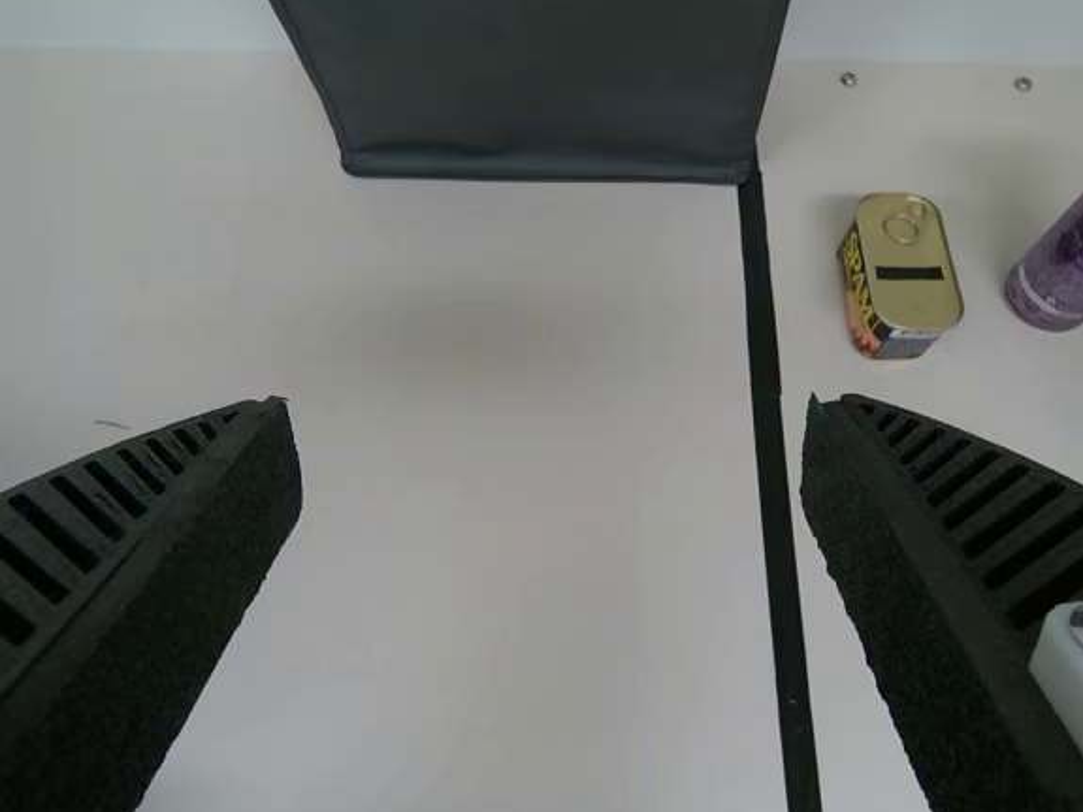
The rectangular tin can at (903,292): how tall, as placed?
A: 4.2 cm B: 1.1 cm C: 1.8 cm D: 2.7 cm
A
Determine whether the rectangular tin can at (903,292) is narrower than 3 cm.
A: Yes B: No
B
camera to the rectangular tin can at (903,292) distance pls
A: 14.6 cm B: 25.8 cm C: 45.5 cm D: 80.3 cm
C
